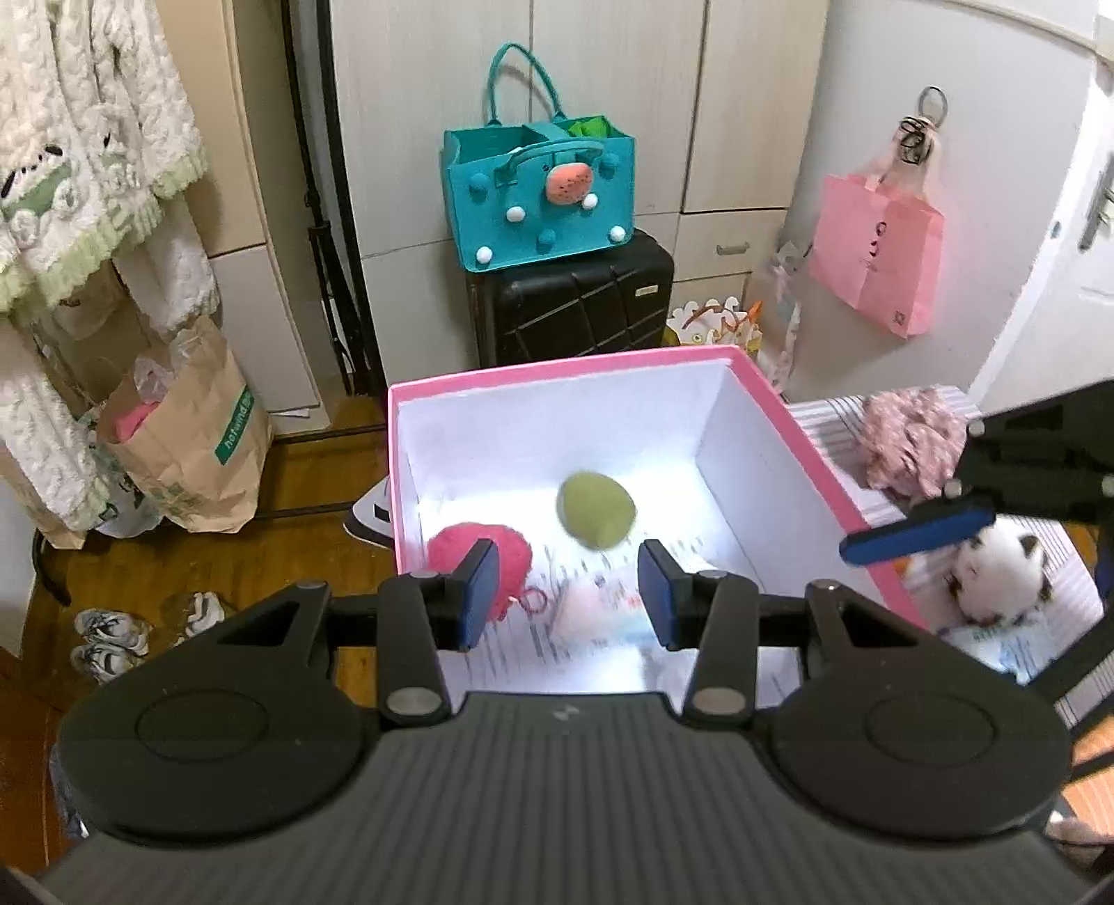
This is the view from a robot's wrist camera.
Q: Listing them left to right as the camera sees them, which should I name first, the white plush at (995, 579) or the green soft ball?
A: The green soft ball
Q: Someone behind the camera is looking at the white plush. Which way should they turn their head to see the green soft ball, left or right?
A: Left
